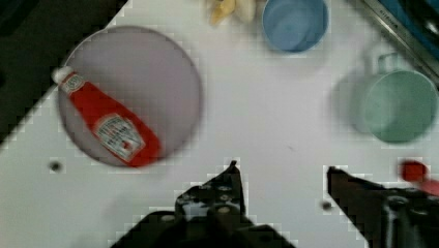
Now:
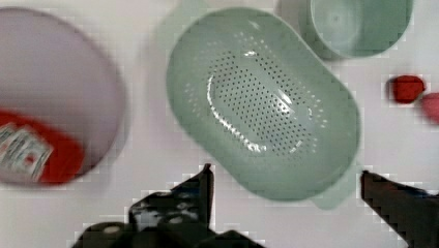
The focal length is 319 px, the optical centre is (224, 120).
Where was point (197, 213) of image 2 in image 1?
on the gripper
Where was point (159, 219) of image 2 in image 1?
on the gripper
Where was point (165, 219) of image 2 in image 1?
on the gripper
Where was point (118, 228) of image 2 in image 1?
on the gripper
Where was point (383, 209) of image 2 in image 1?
on the gripper
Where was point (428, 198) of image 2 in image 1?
on the gripper
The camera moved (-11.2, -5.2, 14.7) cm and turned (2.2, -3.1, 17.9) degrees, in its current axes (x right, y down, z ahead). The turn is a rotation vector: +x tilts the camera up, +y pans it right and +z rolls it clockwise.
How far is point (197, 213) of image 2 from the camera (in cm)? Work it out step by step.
In image 1: it moves with the camera, so can't triangulate
Estimated depth ~ 11.1 cm
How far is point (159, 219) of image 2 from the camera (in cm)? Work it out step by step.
In image 1: it moves with the camera, so can't triangulate
Estimated depth ~ 10.7 cm
